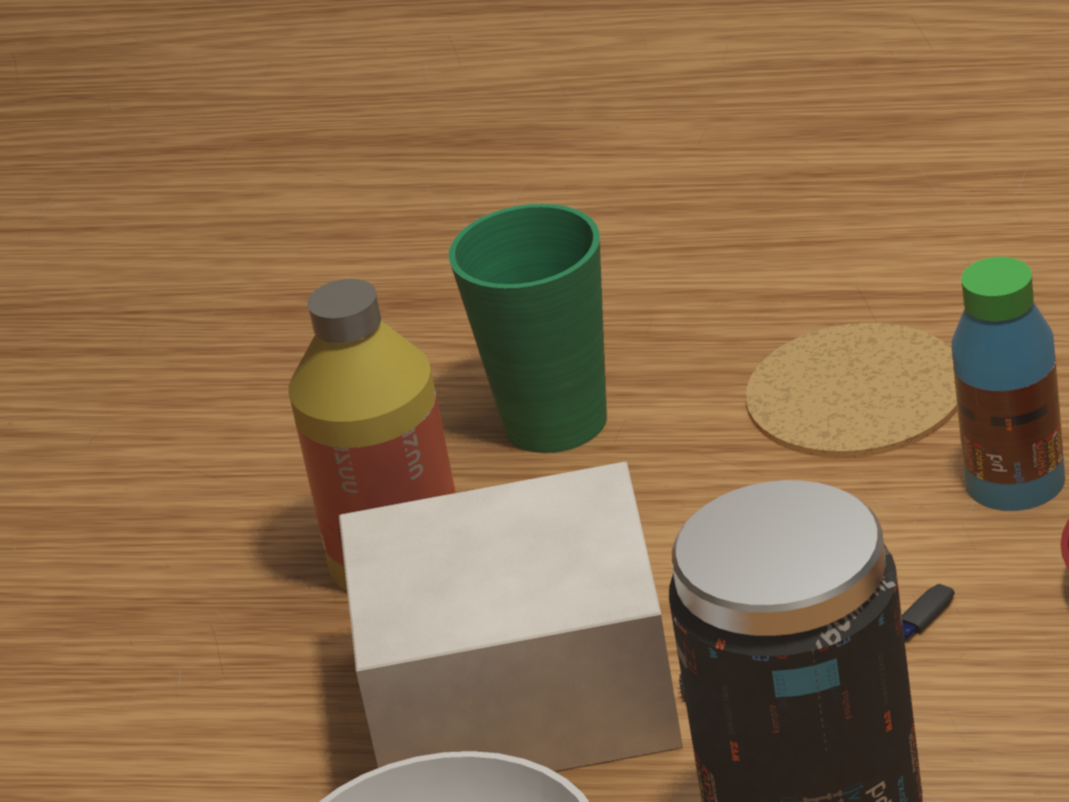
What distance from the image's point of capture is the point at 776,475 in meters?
1.642

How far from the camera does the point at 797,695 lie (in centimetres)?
135.9

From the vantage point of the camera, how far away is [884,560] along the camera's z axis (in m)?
1.368

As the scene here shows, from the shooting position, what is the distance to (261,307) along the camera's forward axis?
5.977ft

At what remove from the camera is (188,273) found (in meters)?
1.859

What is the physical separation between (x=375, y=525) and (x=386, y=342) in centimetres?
8.2

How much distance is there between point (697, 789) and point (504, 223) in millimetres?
321

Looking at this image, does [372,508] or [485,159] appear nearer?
[372,508]

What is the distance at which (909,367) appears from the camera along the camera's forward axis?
1.689 metres

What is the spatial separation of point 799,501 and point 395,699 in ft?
0.635

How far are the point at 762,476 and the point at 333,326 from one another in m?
0.222

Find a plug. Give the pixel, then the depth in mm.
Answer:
[926, 609], 1539 mm

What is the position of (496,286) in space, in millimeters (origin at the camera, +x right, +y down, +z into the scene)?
(-17, -51, 1621)

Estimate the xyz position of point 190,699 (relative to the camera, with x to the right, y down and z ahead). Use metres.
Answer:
(-0.149, 0.129, 1.574)

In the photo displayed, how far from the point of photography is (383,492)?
5.177ft

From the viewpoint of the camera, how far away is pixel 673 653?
5.084 feet

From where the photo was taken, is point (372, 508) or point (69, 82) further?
point (69, 82)

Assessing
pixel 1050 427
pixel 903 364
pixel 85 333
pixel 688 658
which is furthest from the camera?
pixel 85 333
